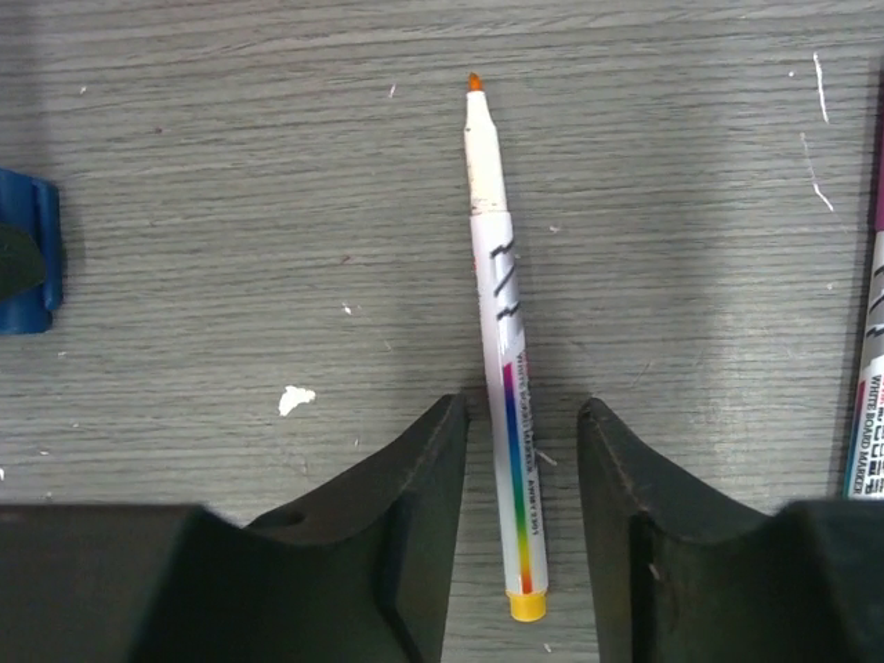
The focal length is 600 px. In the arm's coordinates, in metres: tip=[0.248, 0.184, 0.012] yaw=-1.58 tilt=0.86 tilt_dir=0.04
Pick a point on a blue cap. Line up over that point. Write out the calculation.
Blue cap: at (18, 196)
Spot straight below the gripper: (518, 411)
Offset right in the image ≈ -0.120 m
Offset up in the image ≈ 0.053 m
Image right, in the arm's axes = (cos(yaw), sin(yaw)) = (cos(-1.58), sin(-1.58)) = (-0.009, -1.000)
Image up, in the arm's axes = (-sin(yaw), cos(yaw)) = (1.000, -0.009)
Move = offset right × image right + offset up × image up = -0.120 × (-0.009, -1.000) + 0.053 × (1.000, -0.009) = (0.054, 0.120) m
Target = tip + move = (0.248, 0.184) + (0.054, 0.120) = (0.302, 0.304) m
Distance to move = √(0.054² + 0.120²) = 0.132 m
Lined up before the move (within 0.02 m)? 0.132 ≥ 0.02, so no
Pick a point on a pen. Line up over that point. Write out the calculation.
Pen: at (502, 332)
Spot straight below the gripper: (518, 411)
Offset right in the image ≈ -0.003 m
Offset up in the image ≈ 0.020 m
Image right, in the arm's axes = (cos(yaw), sin(yaw)) = (cos(-1.58), sin(-1.58)) = (-0.009, -1.000)
Image up, in the arm's axes = (-sin(yaw), cos(yaw)) = (1.000, -0.009)
Move = offset right × image right + offset up × image up = -0.003 × (-0.009, -1.000) + 0.020 × (1.000, -0.009) = (0.020, 0.003) m
Target = tip + move = (0.248, 0.184) + (0.020, 0.003) = (0.268, 0.187) m
Distance to move = √(0.020² + 0.003²) = 0.02022 m
Lined up before the move (within 0.02 m)? 0.02022 ≥ 0.02, so no
